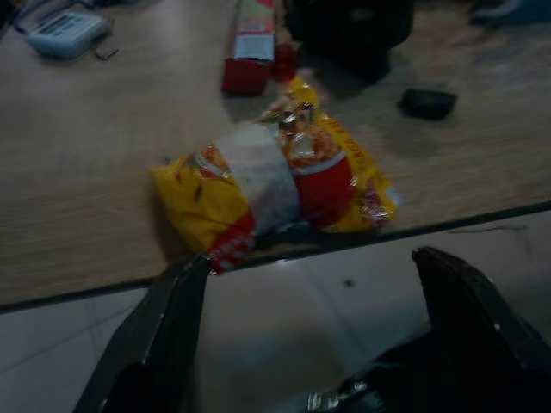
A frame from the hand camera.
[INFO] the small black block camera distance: 289 millimeters
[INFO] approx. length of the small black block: 44 millimeters
